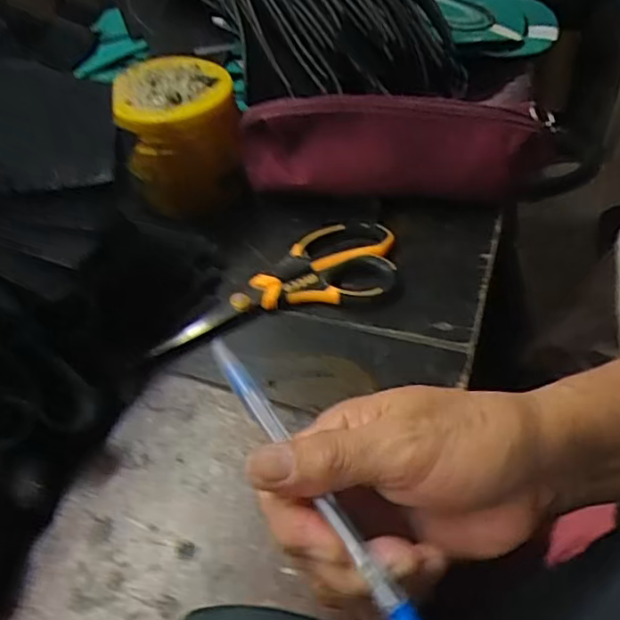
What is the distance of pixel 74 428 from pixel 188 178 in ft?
0.75

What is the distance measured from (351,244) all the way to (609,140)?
1.47m

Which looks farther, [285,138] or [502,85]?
[502,85]

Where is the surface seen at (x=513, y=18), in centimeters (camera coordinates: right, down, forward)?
(22.0, -31.5, 68.7)

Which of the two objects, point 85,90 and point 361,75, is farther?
point 361,75

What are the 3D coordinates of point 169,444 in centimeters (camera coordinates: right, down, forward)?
(-7.5, 7.2, 34.1)

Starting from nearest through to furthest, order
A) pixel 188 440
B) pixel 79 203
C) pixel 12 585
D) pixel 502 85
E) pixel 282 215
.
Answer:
pixel 12 585
pixel 188 440
pixel 79 203
pixel 282 215
pixel 502 85

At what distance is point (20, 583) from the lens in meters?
0.29

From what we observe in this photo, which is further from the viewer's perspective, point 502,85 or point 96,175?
point 502,85

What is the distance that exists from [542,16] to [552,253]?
3.549 feet

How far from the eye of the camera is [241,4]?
585 millimetres

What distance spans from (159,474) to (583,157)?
5.392 feet

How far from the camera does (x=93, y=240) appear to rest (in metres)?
0.38

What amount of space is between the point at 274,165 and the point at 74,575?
0.31 m

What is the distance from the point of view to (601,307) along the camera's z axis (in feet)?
2.32

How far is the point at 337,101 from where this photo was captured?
0.44 m

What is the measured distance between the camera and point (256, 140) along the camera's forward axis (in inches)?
18.30

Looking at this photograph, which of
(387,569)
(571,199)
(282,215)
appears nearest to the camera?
(387,569)

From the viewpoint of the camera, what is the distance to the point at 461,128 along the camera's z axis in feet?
1.46

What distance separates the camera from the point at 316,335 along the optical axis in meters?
0.42

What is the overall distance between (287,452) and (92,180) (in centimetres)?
22.9

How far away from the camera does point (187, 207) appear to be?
49.7 centimetres

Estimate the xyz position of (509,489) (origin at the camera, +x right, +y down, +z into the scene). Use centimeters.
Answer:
(7.4, 6.7, 23.7)
